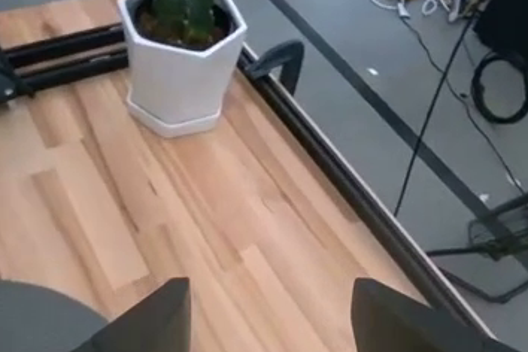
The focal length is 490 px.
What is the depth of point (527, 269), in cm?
156.7
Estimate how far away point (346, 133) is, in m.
1.83
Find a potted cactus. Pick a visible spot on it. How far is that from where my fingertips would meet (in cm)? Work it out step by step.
Where the fingertips would meet: at (278, 298), depth ≈ 10.9 cm
Potted cactus: at (181, 26), depth ≈ 51.5 cm
Ahead = object depth - fingertip depth = 51.5 - 10.9 = 40.6 cm
Right of the fingertips ≈ -6.4 cm
Down from the fingertips ≈ -22.1 cm
Straight-line distance = sqrt(ahead^2 + right^2 + down^2) = sqrt(40.6^2 + (-6.4)^2 + (-22.1)^2) = 46.7 cm
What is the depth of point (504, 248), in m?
1.28
